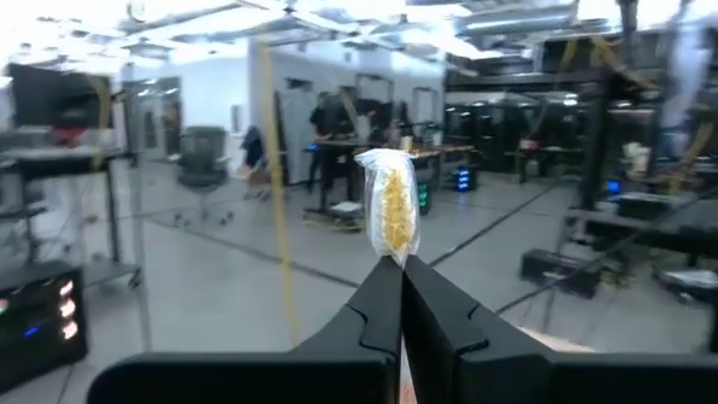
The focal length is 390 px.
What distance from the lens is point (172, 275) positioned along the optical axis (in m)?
3.00

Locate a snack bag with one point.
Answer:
(389,205)

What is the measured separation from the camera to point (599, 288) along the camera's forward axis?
2.85 metres

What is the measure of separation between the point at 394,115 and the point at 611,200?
4.31 metres

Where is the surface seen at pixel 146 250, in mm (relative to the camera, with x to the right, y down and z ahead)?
(-1925, 436, 3515)

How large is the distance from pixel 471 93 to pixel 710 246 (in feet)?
15.53

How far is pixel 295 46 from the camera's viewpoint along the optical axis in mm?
5185

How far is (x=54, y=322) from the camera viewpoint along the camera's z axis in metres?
1.78

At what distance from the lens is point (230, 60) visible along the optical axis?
513.3cm

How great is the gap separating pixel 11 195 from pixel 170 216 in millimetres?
2123

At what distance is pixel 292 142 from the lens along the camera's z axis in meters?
5.26

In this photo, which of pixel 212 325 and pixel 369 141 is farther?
pixel 369 141

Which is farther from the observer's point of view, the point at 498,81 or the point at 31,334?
the point at 498,81

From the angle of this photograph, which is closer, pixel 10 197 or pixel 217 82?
pixel 10 197

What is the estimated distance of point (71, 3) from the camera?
398.6cm

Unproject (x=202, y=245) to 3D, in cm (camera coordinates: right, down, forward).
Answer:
(-147.1, 40.9, 367.4)

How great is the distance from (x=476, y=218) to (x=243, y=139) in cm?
323.4

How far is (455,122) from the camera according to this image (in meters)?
5.37
